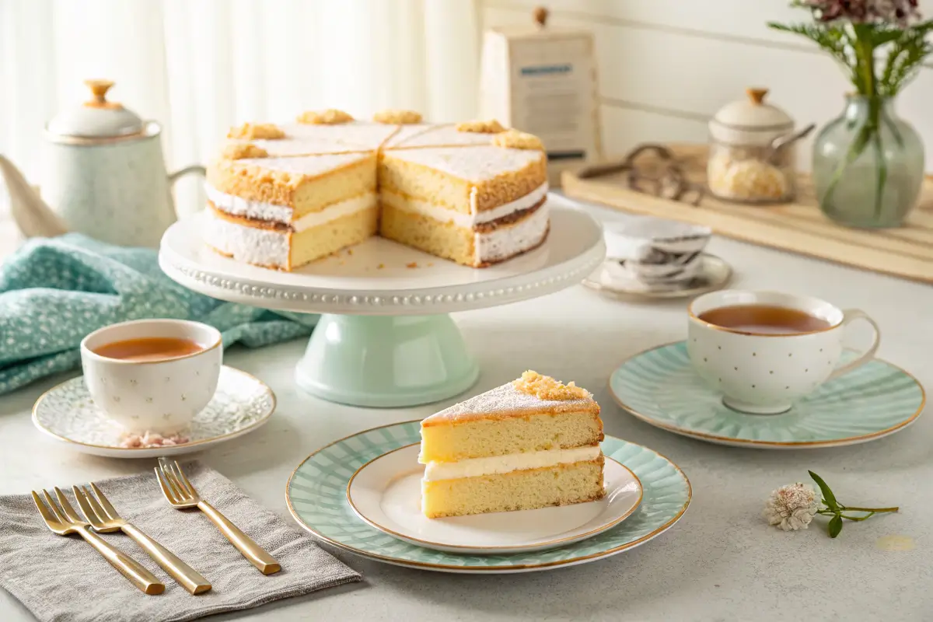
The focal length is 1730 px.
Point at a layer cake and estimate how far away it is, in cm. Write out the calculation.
Position in the image: (375, 188)
Endpoints: (207, 191), (546, 188)
Span in pixels = √((546 - 207)² + (191 - 188)²) = 339 px
True span ≈ 23.2 cm
Depth = focal length × true span / span in pixels = 1730 × 23.2 / 339 = 118.4 cm
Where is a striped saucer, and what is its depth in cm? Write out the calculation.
Position in the image: (794, 428)
Endpoints: (612, 394), (917, 414)
Span in pixels = √((917 - 612)² + (414 - 394)²) = 306 px
True span ≈ 19.4 cm
Depth = focal length × true span / span in pixels = 1730 × 19.4 / 306 = 109.7 cm
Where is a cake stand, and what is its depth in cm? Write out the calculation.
Position in the image: (386, 303)
Endpoints: (166, 274), (599, 262)
Span in pixels = √((599 - 166)² + (274 - 262)²) = 433 px
True span ≈ 28.7 cm
Depth = focal length × true span / span in pixels = 1730 × 28.7 / 433 = 114.7 cm
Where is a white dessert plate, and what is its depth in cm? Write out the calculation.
Position in the image: (481, 532)
Endpoints: (347, 499), (624, 518)
Span in pixels = √((624 - 347)² + (518 - 499)²) = 278 px
True span ≈ 15.4 cm
Depth = focal length × true span / span in pixels = 1730 × 15.4 / 278 = 95.8 cm
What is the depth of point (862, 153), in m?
1.438
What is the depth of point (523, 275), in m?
1.118
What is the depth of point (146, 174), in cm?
136.9
